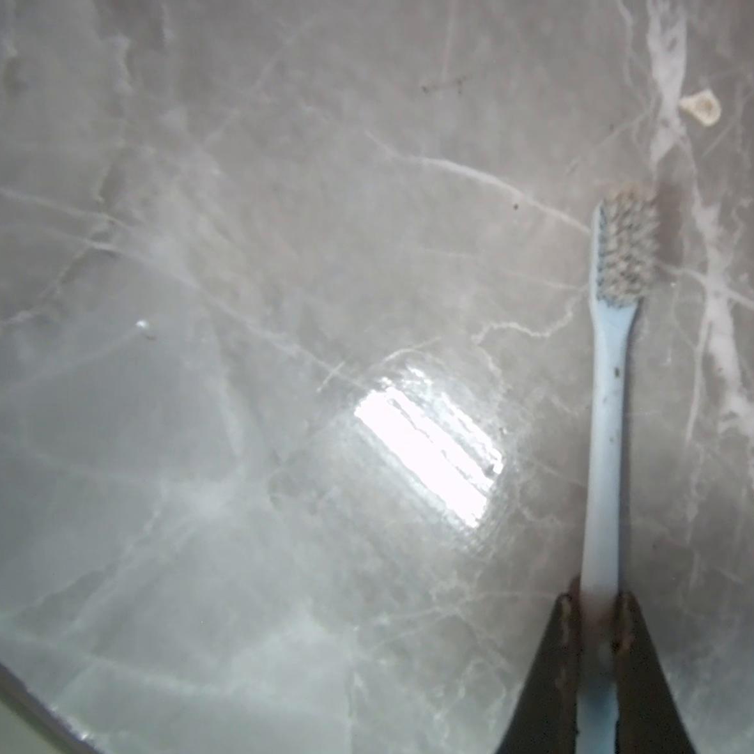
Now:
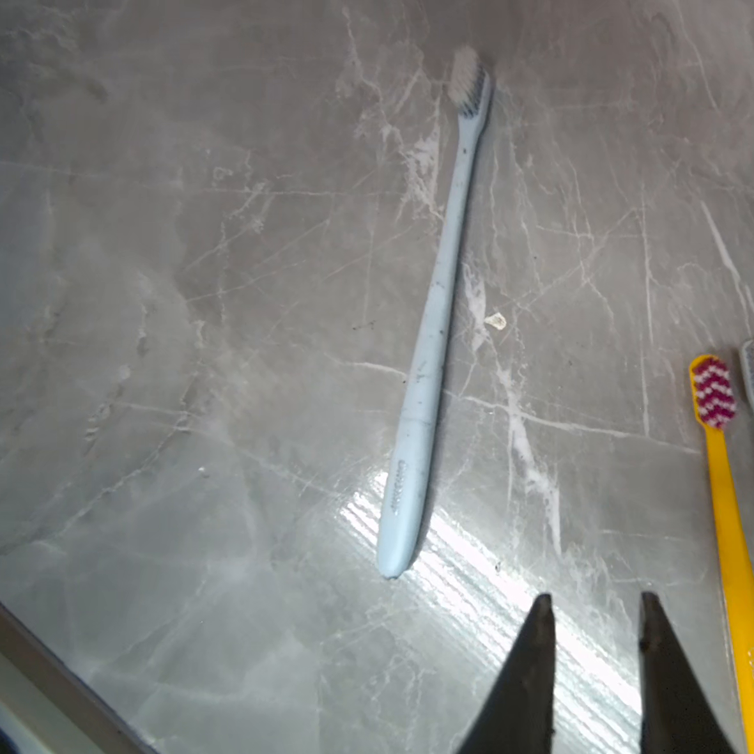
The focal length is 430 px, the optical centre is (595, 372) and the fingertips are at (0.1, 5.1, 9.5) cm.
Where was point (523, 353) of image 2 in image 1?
[746, 177]
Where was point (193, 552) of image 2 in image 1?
[136, 463]
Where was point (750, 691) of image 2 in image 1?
out of view
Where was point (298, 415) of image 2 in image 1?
[315, 245]
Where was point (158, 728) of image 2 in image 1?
[97, 719]
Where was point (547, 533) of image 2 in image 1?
[748, 502]
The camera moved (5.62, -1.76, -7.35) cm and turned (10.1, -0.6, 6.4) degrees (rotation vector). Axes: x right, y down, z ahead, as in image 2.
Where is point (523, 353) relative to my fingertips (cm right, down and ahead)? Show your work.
In image 1: (746, 177)
Lens distortion: small
Corrected for the turn = (746, 177) rotated by (-10.1, 0.6, -6.4) degrees = (724, 247)
Disparity in x = 724 - 523 = 201 px
Pixels from centre = 724 - 595 = 129 px
Depth = (focal length * move right - pixels from centre * move ahead) / disparity = (430 * 5.62 - 129 * (-7.35)) / 201 = (2416.6 - (-948.15)) / 201 = 3364.75 / 201 = 16.7 cm
Right of the camera = (x - centre x) * depth / focal length = (523 - 595) * 16.7 / 430 = -2.8 cm
Down from the camera = (y - centre y) * depth / focal length = (353 - 372) * 16.7 / 430 = -0.7 cm
Offset = (right, down, depth) - fingertips = (-2.8, -0.7, 16.7) - (0.1, 5.1, 9.5) = (-2.9, -5.8, 7.2) cm
Between the fingers? no
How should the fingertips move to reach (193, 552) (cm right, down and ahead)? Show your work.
In image 1: (136, 463)
Lens distortion: small
Corrected for the turn = (136, 463) rotated by (-10.1, 0.6, -6.4) degrees = (134, 599)
Disparity in x = 134 - 193 = -59 px
Pixels from centre = 134 - 595 = -461 px
Depth = (focal length * move right - pixels from centre * move ahead) / disparity = (430 * 5.62 - (-461) * (-7.35)) / (-59) = (2416.6 - 3388.35) / (-59) = -971.75 / (-59) = 16.5 cm
Right of the camera ~ -15.4 cm
Down from the camera ~ 6.4 cm
Offset = (right, down, depth) - fingertips = (-15.4, 6.4, 16.5) - (0.1, 5.1, 9.5) = (-15.5, 1.3, 7.0) cm
Between the fingers? no
